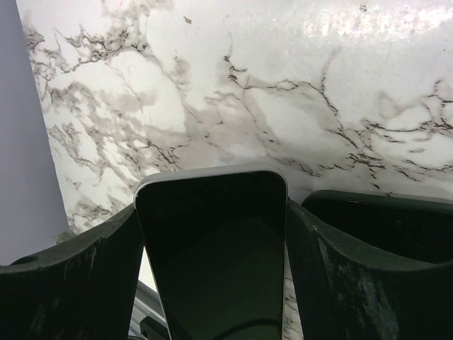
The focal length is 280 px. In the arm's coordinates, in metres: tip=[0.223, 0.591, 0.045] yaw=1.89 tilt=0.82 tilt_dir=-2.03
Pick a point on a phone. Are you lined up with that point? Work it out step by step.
Phone: at (213, 222)
Going straight down, the gripper lands at: (217, 208)
Error right in the image ≈ 0.008 m
Error up in the image ≈ -0.002 m
Image right, in the arm's axes = (cos(yaw), sin(yaw)) = (cos(1.89), sin(1.89)) = (-0.314, 0.949)
Image up, in the arm's axes = (-sin(yaw), cos(yaw)) = (-0.949, -0.314)
Move = error right × image right + error up × image up = 0.008 × (-0.314, 0.949) + (-0.002) × (-0.949, -0.314) = (-0.001, 0.008) m
Goal = tip + move = (0.223, 0.591) + (-0.001, 0.008) = (0.222, 0.599) m
Length of the move = √((-0.001)² + 0.008²) = 0.008 m
Lined up (within 0.02 m)? 0.008 < 0.02, so yes
